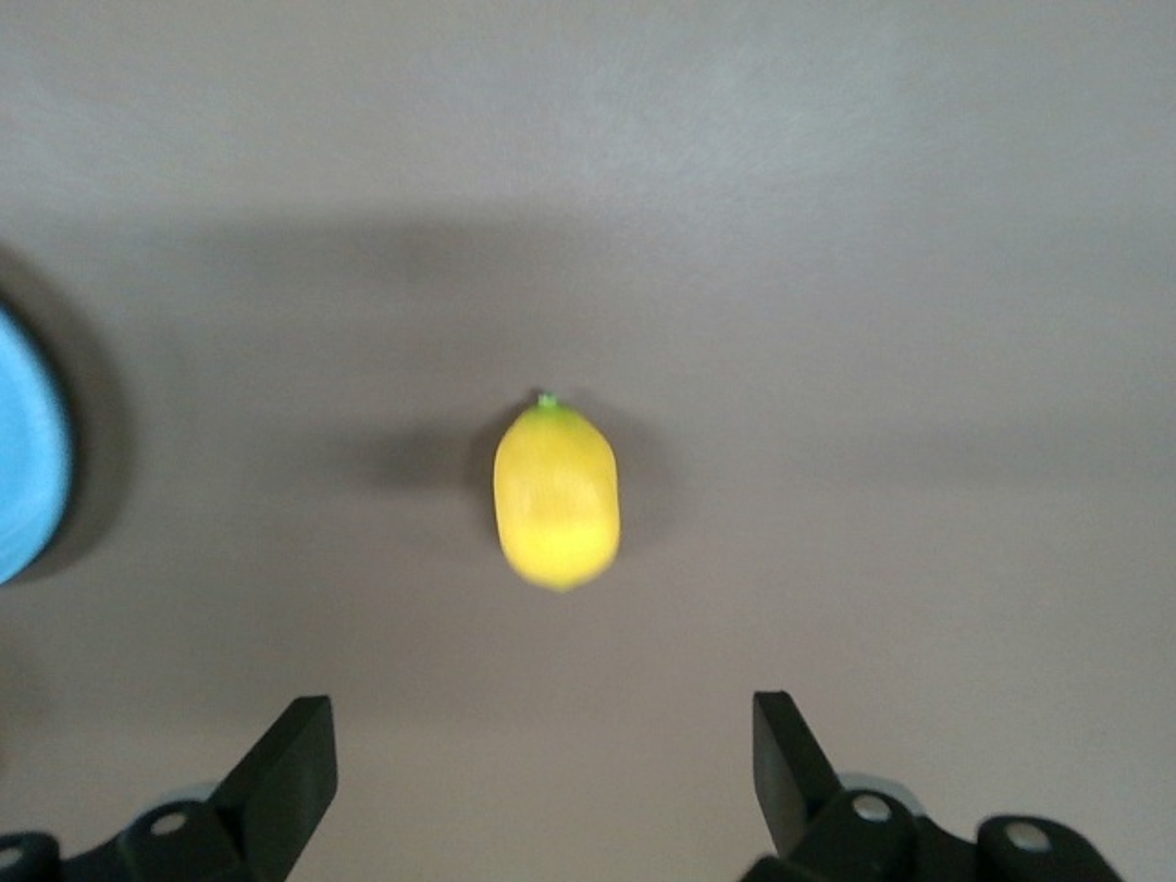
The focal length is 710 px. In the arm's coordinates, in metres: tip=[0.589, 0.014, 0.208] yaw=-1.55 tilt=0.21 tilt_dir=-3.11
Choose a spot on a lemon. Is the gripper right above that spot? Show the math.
Lemon: at (557, 504)
Spot straight below the gripper: (563, 459)
Offset right in the picture ~ -0.003 m
Offset up in the picture ~ -0.018 m
Picture right, in the arm's axes = (cos(yaw), sin(yaw)) = (cos(-1.55), sin(-1.55)) = (0.021, -1.000)
Picture up, in the arm's axes = (-sin(yaw), cos(yaw)) = (1.000, 0.021)
Move = offset right * picture right + offset up * picture up = -0.003 * (0.021, -1.000) + (-0.018) * (1.000, 0.021) = (-0.018, 0.003) m
New position = tip + move = (0.589, 0.014) + (-0.018, 0.003) = (0.571, 0.017) m
Length of the move = sqrt((-0.018)**2 + 0.003**2) = 0.018 m
Lined up (within 0.02 m)? 0.018 < 0.02, so yes
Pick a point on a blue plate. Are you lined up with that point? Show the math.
Blue plate: at (33, 418)
Spot straight below the gripper: (563, 459)
Offset right in the picture ~ -0.260 m
Offset up in the picture ~ 0.015 m
Picture right, in the arm's axes = (cos(yaw), sin(yaw)) = (cos(-1.55), sin(-1.55)) = (0.021, -1.000)
Picture up, in the arm's axes = (-sin(yaw), cos(yaw)) = (1.000, 0.021)
Move = offset right * picture right + offset up * picture up = -0.260 * (0.021, -1.000) + 0.015 * (1.000, 0.021) = (0.010, 0.260) m
New position = tip + move = (0.589, 0.014) + (0.010, 0.260) = (0.599, 0.274) m
Length of the move = sqrt(0.010**2 + 0.260**2) = 0.260 m
Lined up (within 0.02 m)? 0.260 >= 0.02, so no
